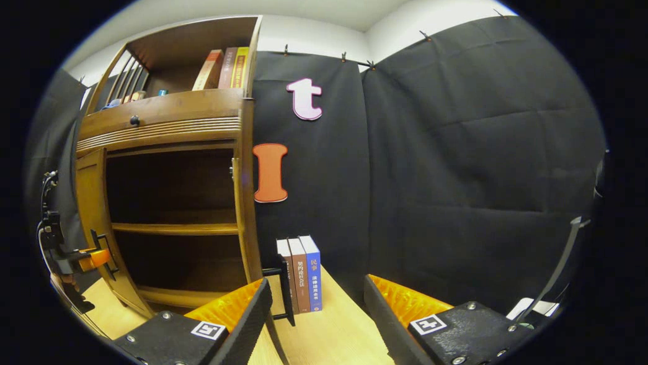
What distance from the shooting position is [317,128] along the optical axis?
42.44 inches

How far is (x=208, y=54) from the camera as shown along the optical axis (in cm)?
62.8

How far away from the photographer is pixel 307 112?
1.059m

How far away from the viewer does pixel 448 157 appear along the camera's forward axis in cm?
72.6

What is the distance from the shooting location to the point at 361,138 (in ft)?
3.813

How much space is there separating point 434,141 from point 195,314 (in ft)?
3.203

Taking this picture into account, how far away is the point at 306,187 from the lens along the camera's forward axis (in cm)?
104.4

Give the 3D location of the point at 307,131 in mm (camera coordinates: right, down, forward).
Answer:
(-89, -321, 1058)

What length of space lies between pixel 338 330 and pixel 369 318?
0.361 feet

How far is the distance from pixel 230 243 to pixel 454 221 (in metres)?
1.003

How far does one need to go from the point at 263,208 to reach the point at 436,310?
3.190 feet

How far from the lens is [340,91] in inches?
45.22

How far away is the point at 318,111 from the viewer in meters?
1.082

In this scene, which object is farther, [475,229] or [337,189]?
[337,189]

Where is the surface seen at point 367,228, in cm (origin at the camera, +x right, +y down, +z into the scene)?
(26.4, 30.8, 114.1)

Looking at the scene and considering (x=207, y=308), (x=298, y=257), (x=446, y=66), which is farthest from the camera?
(x=446, y=66)

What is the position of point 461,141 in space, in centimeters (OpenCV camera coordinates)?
(57.1, -19.2, 65.7)

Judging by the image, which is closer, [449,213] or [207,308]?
[207,308]

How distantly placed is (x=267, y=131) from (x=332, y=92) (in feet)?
1.700

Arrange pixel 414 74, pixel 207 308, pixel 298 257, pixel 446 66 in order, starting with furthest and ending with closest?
pixel 414 74, pixel 446 66, pixel 298 257, pixel 207 308

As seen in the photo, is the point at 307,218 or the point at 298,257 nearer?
the point at 298,257

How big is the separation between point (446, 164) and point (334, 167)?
1.953 ft

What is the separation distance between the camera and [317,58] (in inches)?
44.53
